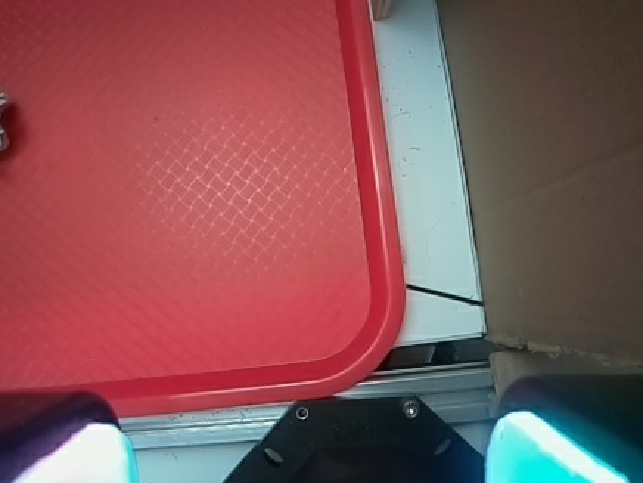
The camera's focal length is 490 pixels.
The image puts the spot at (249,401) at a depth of 27.5 centimetres.
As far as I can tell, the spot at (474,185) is 28.8 centimetres from the camera.
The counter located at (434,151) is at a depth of 30.3 centimetres.
